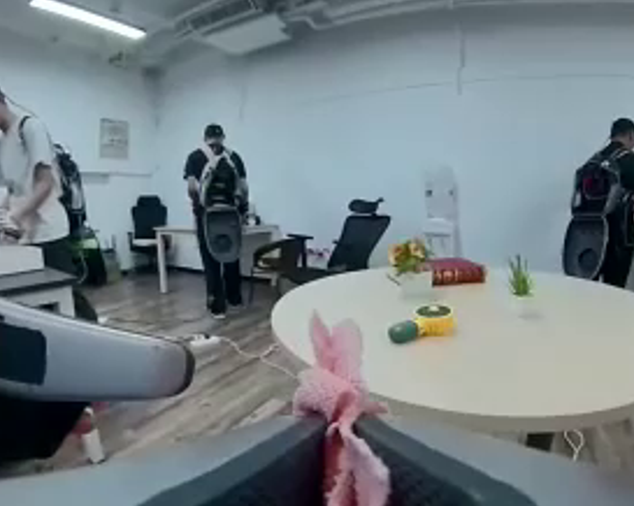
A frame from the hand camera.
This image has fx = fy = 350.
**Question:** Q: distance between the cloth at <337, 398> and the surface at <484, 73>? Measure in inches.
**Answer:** 144.7 in

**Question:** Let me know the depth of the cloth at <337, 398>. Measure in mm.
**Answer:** 104 mm

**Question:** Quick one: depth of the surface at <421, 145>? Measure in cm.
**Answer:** 328.8 cm

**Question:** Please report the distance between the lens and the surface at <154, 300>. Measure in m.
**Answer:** 3.666 m

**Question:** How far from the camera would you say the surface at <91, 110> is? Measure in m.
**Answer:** 4.289 m

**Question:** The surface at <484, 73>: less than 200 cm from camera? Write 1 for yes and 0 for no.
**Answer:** 0

